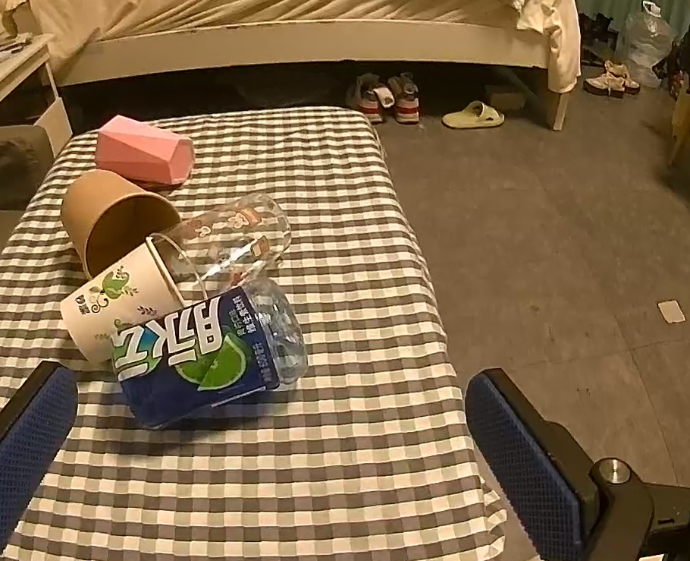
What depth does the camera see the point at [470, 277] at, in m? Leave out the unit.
1.09
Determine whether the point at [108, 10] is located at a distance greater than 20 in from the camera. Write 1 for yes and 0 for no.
1
